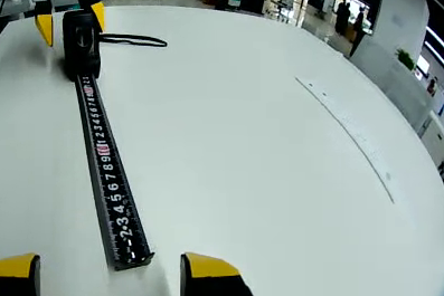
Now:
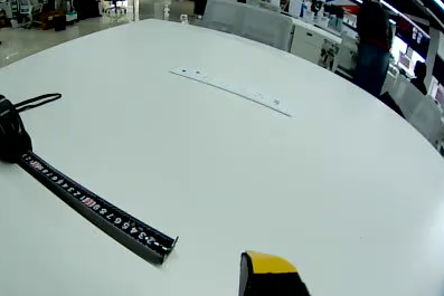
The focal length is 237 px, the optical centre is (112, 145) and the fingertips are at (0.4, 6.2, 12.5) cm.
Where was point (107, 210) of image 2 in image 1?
[113, 169]
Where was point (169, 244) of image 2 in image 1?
[141, 257]
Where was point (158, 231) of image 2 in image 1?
[141, 229]
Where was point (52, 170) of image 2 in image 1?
[98, 101]
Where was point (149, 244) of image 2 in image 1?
[120, 237]
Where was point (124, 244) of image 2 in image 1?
[98, 216]
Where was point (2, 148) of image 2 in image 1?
[70, 62]
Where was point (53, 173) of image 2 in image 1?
[96, 105]
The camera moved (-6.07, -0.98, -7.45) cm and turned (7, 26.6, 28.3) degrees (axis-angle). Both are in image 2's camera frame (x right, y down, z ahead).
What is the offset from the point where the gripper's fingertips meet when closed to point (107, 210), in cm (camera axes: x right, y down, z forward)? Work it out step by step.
Same point in image 1: (113, 169)
Lens distortion: small
Corrected for the turn = (113, 169) rotated by (-7, -26.6, -28.3) degrees = (20, 227)
Parallax in x = 20 - 107 = -87 px
Pixels from centre = 20 - 112 = -92 px
Depth = (focal length · move right - pixels from centre · move ahead) / parallax = (237 · (-6.07) - (-92) · (-7.45)) / (-87) = (-1438.59 - 685.4) / (-87) = -2123.99 / (-87) = 24.4 cm
Right of the camera ≈ -0.5 cm
Down from the camera ≈ 6.9 cm
From the fingertips = (right, down, depth) - fingertips = (-0.5, 6.9, 24.4) - (0.4, 6.2, 12.5) = (-0.9, 0.7, 11.9) cm
Would the fingertips close on that exact spot? no
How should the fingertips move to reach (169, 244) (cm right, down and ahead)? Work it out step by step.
Same point in image 1: (141, 257)
Lens distortion: large, but it has little effect on this depth
Corrected for the turn = (141, 257) rotated by (-7, -26.6, -28.3) degrees = (93, 292)
Parallax in x = 93 - 169 = -76 px
Pixels from centre = 93 - 112 = -19 px
Depth = (focal length · move right - pixels from centre · move ahead) / parallax = (237 · (-6.07) - (-19) · (-7.45)) / (-76) = (-1438.59 - 141.55) / (-76) = -1580.14 / (-76) = 20.8 cm
Right of the camera ≈ 5.5 cm
Down from the camera ≈ 9.5 cm
From the fingertips = (right, down, depth) - fingertips = (5.5, 9.5, 20.8) - (0.4, 6.2, 12.5) = (5.1, 3.3, 8.3) cm
Would the fingertips close on that exact spot? no
